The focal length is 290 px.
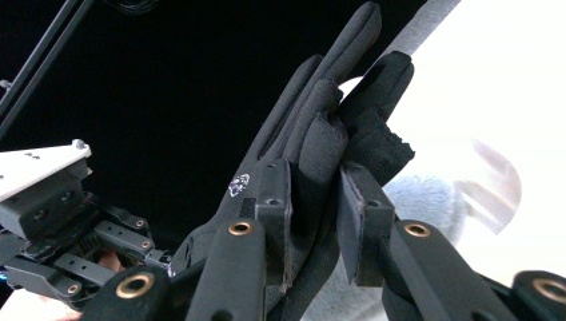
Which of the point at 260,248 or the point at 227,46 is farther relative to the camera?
the point at 227,46

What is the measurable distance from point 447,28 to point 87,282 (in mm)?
457

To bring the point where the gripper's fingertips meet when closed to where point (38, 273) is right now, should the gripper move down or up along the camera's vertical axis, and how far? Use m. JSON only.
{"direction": "down", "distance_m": 0.063}

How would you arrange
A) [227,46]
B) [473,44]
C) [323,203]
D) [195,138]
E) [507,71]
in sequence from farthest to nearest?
1. [195,138]
2. [227,46]
3. [473,44]
4. [507,71]
5. [323,203]

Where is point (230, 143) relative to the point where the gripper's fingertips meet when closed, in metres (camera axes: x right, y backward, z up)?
(-0.185, -0.875, 0.069)

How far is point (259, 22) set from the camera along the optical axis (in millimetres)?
817

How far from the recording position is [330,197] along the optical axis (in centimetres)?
9.5

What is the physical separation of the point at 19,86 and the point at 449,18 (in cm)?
90.0

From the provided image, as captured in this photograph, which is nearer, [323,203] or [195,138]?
[323,203]

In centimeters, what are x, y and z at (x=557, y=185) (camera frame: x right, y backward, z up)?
(21.3, -22.2, -1.8)

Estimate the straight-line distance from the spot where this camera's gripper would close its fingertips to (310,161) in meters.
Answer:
0.020

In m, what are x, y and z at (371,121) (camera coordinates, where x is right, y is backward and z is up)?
(0.031, -0.099, 0.014)

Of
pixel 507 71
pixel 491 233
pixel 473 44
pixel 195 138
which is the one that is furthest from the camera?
pixel 195 138

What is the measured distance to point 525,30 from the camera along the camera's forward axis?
0.976 feet

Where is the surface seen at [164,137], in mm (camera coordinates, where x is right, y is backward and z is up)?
(-363, -897, 76)

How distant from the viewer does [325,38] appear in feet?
2.962

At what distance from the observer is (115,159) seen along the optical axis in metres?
0.875

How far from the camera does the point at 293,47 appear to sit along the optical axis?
0.885 meters

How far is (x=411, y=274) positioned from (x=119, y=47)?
0.872 m

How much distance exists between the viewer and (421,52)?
0.378m

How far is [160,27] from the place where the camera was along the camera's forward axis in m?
0.748

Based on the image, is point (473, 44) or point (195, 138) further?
point (195, 138)

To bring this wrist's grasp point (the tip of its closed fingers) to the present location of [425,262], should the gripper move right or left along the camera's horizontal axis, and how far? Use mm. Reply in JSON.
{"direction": "right", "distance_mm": 20}

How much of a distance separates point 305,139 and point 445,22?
389 mm

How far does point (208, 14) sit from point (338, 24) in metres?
0.391

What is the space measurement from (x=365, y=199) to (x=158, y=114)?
2.915ft

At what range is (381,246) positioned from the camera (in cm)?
7.2
